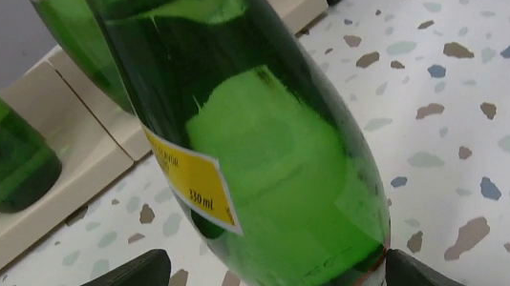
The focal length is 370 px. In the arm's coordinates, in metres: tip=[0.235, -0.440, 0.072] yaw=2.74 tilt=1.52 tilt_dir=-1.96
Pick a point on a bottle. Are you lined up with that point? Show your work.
Bottle: at (263, 152)
Spot straight below the gripper: (276, 258)
Offset right in the image ≈ 0.021 m (measured in the arm's xy plane; from this camera angle, the point appears left of the landing spot)
Offset up in the image ≈ -0.008 m (measured in the arm's xy plane; from this camera angle, the point appears above the landing spot)
Image right, in the arm's axes = (cos(yaw), sin(yaw)) = (cos(2.74), sin(2.74)) = (-0.920, 0.391)
Image up, in the arm's axes = (-sin(yaw), cos(yaw)) = (-0.391, -0.920)
Move = offset right × image right + offset up × image up = 0.021 × (-0.920, 0.391) + (-0.008) × (-0.391, -0.920) = (-0.016, 0.016) m
Target = tip + move = (0.235, -0.440) + (-0.016, 0.016) = (0.219, -0.424) m
Length of the move = √((-0.016)² + 0.016²) = 0.023 m
Lined up (within 0.02 m)? 0.023 ≥ 0.02, so no
